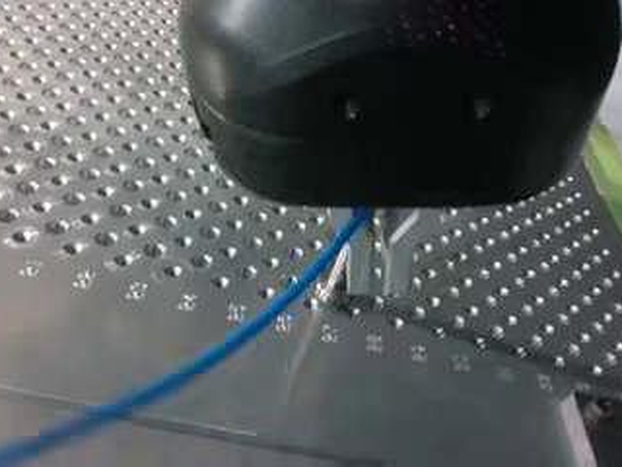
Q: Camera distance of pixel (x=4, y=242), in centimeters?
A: Roughly 23.8 centimeters
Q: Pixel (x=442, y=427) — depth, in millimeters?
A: Roughly 225 millimeters
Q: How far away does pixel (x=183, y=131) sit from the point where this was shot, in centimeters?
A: Roughly 33.0 centimeters
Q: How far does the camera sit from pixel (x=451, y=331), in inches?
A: Roughly 10.5 inches
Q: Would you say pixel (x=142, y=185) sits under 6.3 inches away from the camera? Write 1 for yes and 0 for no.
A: 0
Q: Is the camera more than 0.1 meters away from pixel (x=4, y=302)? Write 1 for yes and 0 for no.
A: 1
